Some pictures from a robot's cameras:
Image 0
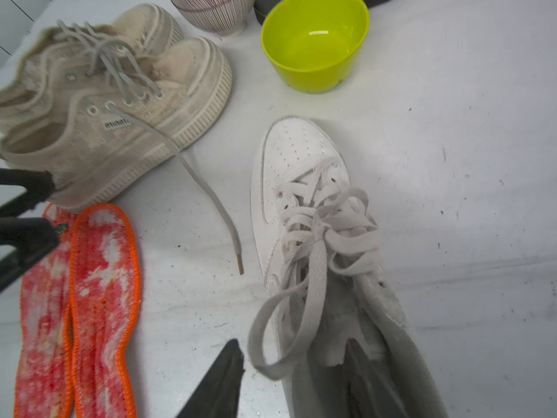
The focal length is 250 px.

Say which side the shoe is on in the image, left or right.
left
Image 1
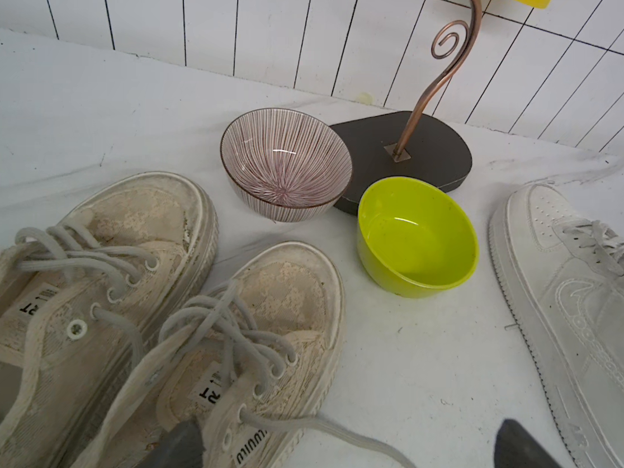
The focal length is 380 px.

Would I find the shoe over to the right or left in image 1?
right
